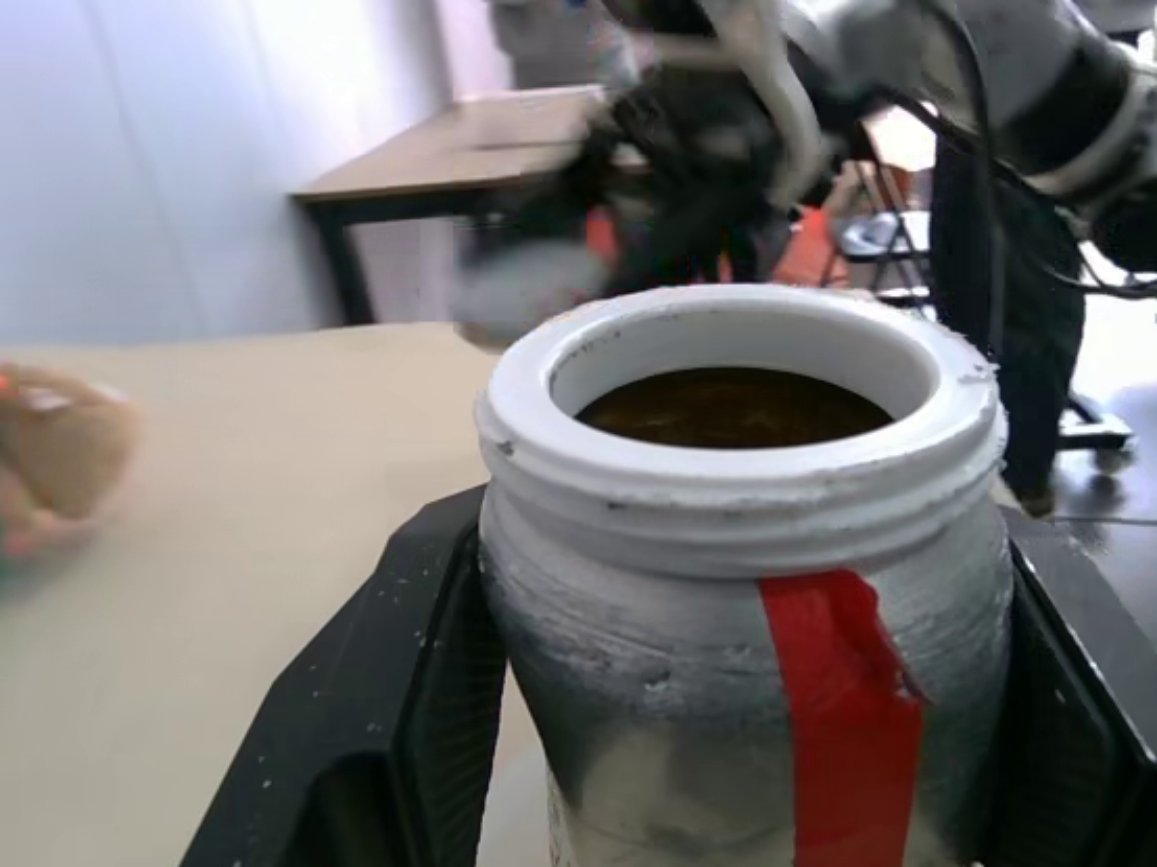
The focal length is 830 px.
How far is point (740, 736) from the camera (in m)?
0.061
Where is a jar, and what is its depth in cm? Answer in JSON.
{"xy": [759, 634], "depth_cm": 5.9}
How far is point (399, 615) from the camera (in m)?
0.069
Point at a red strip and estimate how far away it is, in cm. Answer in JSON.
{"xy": [855, 707], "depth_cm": 6.0}
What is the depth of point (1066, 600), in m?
0.069
